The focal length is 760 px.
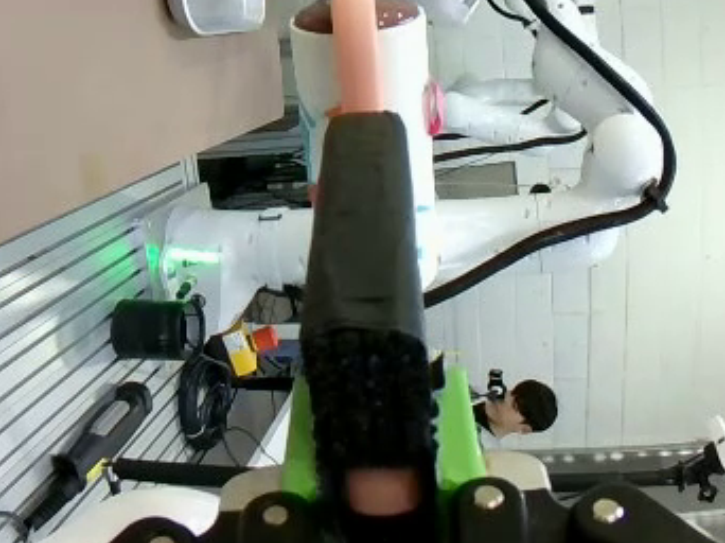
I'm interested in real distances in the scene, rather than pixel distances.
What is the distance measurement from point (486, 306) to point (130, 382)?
347.2 centimetres

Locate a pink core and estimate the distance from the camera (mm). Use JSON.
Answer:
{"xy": [357, 45], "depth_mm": 182}

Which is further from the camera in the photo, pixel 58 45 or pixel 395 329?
pixel 58 45

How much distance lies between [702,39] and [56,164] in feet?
12.196

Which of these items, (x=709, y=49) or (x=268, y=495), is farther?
(x=709, y=49)

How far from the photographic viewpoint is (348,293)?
117 millimetres

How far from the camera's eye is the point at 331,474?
119mm

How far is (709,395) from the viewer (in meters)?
4.200

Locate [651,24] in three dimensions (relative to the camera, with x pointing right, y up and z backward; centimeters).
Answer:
(148.1, 124.5, -357.3)

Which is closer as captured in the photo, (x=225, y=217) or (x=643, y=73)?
(x=225, y=217)

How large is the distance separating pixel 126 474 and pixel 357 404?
766 mm

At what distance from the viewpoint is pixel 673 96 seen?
3673 mm

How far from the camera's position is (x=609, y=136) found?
100.8 cm

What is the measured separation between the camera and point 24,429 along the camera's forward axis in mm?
744

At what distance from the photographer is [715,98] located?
3626 mm

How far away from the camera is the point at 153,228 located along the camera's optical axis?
1.056 meters

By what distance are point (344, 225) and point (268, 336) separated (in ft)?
3.753

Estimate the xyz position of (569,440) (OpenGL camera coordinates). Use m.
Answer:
(1.251, -1.034, -4.471)
